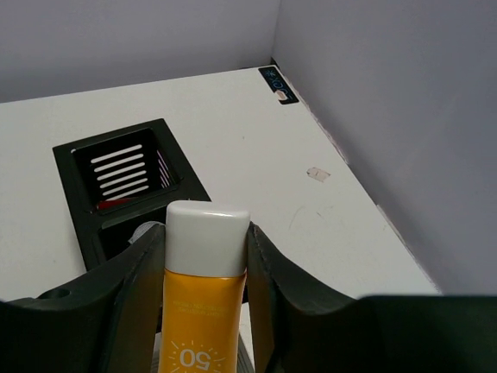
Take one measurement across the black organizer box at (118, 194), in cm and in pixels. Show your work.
Physical size ≈ 10.5 cm
Endpoints: (69, 209), (194, 173)
Size in pixels = √((194 − 69)² + (209 − 173)²) = 130 px
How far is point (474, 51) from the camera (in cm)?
30.5
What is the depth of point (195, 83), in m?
0.590
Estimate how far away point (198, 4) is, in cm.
55.5
